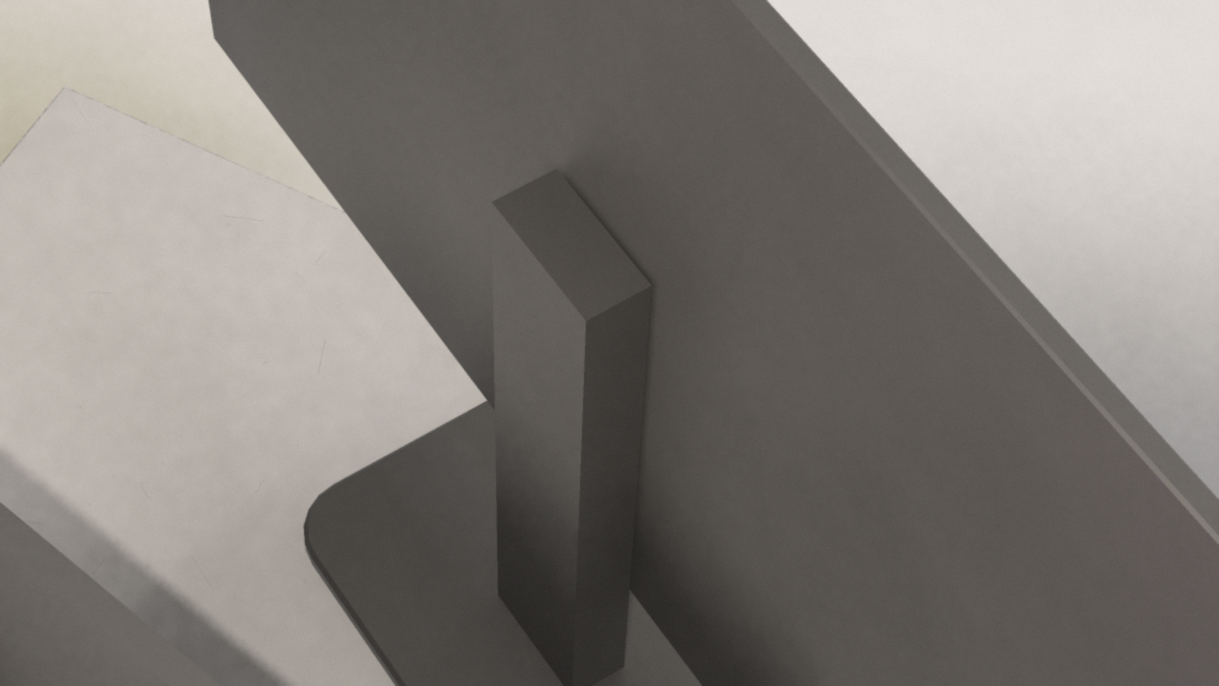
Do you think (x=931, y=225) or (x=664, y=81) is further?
(x=664, y=81)

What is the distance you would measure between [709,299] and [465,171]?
171 millimetres

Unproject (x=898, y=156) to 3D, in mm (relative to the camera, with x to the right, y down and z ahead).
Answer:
(73, -47, 669)

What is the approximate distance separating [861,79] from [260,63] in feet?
3.21

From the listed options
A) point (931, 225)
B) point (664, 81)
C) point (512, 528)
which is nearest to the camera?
point (931, 225)

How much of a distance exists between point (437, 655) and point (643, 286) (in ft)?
0.92

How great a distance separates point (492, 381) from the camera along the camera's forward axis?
104.2cm

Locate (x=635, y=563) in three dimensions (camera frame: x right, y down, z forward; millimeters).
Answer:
(10, 83, 994)

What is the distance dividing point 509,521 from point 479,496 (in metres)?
0.09

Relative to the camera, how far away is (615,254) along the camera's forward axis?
0.85m

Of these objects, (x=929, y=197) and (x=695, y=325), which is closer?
(x=929, y=197)

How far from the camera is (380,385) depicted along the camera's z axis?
1147 mm

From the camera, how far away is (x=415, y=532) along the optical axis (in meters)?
1.10

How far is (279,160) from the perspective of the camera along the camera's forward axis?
197.1 cm

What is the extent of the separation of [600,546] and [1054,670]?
276 mm

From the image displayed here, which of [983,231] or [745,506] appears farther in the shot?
[983,231]

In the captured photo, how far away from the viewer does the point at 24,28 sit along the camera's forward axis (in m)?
2.03

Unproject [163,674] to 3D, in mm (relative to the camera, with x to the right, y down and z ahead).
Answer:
(-139, 103, 827)

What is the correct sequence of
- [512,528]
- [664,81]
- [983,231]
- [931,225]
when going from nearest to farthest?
[931,225] < [664,81] < [512,528] < [983,231]

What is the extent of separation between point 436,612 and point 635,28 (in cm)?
38.3

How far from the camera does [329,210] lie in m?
1.20

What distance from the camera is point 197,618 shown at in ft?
3.55

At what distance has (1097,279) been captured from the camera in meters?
1.93
